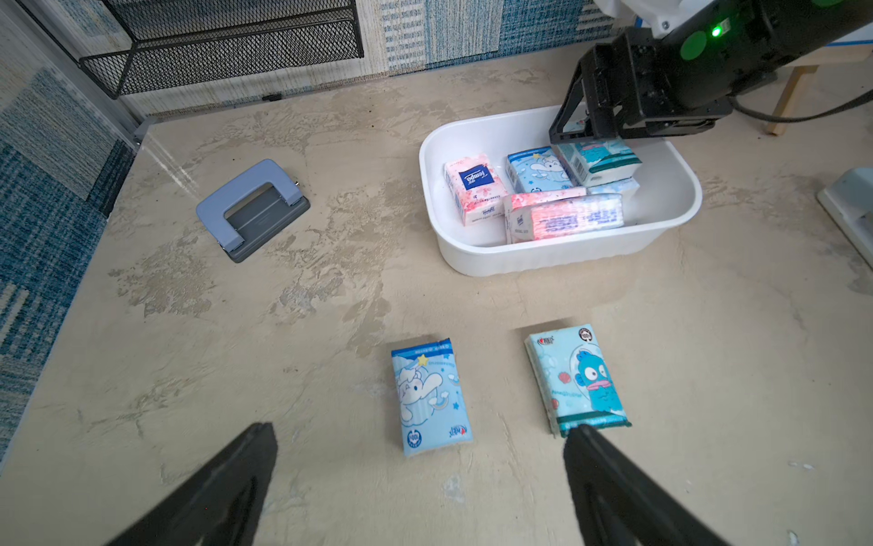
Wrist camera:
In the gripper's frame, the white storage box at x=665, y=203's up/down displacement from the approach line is 0.005 metres up.
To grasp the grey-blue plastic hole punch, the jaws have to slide left.
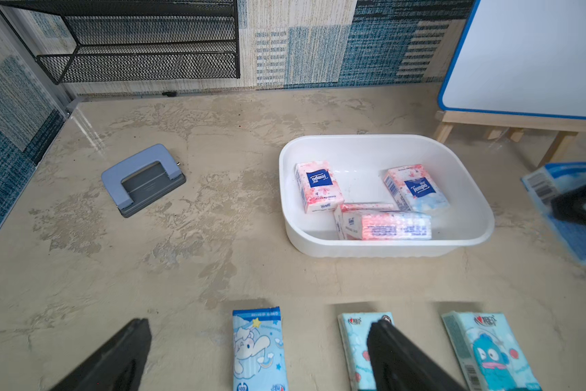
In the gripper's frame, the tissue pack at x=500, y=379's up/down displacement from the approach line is 0.141 metres down.
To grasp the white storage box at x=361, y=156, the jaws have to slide right.
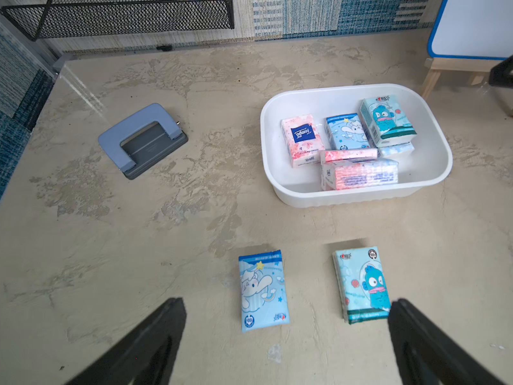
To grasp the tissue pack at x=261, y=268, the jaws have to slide left.
